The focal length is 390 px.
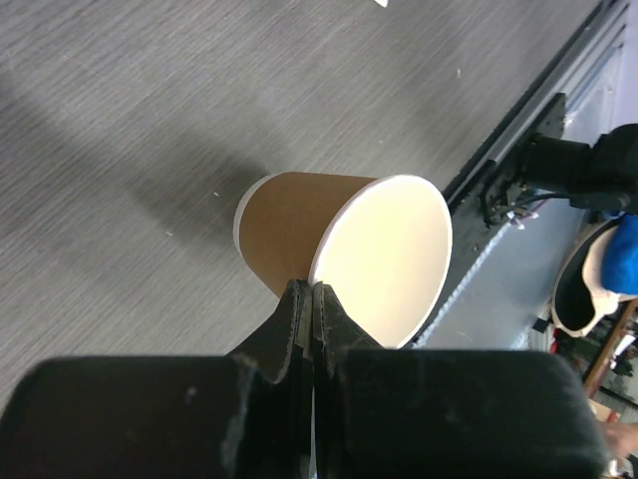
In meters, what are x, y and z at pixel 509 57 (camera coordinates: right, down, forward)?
(0.195, -0.189, 0.398)

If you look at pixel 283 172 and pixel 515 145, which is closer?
pixel 283 172

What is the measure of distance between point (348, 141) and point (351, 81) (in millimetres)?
41

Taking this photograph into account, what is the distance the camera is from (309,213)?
0.162 meters

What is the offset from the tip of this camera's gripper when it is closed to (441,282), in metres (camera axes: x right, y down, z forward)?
(0.063, 0.002, 0.044)

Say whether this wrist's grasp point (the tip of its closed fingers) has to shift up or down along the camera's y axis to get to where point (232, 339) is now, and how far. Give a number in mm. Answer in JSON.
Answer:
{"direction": "down", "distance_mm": 51}

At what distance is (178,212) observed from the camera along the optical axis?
0.711 ft

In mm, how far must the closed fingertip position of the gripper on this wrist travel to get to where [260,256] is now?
44

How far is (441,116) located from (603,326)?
3125 millimetres

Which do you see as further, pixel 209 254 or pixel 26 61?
pixel 209 254

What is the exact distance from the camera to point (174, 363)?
3.4 cm

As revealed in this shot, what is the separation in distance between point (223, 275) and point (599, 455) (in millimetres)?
237

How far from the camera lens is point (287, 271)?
6.28 inches

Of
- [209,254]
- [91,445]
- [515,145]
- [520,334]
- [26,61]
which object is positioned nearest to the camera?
[91,445]

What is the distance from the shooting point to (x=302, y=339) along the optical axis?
0.091 meters

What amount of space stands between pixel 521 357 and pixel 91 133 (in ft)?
0.642

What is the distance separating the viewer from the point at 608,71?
1.962 feet

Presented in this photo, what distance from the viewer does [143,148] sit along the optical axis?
7.59 inches

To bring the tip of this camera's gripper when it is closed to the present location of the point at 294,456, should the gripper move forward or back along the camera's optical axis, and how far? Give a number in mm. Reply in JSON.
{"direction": "back", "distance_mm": 77}

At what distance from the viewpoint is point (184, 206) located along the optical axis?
0.218 meters

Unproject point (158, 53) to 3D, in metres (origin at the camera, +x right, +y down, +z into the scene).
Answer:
(-0.076, -0.089, 0.183)

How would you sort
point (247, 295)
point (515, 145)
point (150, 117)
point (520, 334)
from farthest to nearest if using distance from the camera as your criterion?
point (520, 334) > point (515, 145) > point (247, 295) > point (150, 117)

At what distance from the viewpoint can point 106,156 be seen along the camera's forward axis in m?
0.183

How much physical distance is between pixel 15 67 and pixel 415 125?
0.270 meters

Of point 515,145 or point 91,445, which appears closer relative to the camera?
point 91,445

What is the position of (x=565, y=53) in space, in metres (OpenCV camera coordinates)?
(0.309, -0.237, 0.487)

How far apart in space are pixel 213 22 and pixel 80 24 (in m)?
0.061
